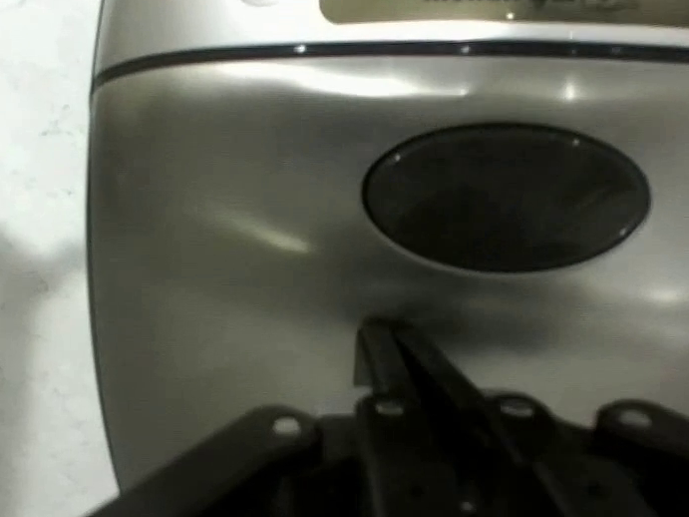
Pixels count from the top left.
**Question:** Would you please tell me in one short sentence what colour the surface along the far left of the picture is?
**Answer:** The surface along the far left is white.

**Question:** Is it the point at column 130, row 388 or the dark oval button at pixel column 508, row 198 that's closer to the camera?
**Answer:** dark oval button at pixel column 508, row 198

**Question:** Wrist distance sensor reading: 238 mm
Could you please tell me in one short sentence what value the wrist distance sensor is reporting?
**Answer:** The wrist distance sensor is reporting 238 mm.

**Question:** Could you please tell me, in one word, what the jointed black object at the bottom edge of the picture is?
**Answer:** Gripper

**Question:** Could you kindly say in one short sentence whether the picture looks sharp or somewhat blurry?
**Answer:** The picture looks somewhat blurry.

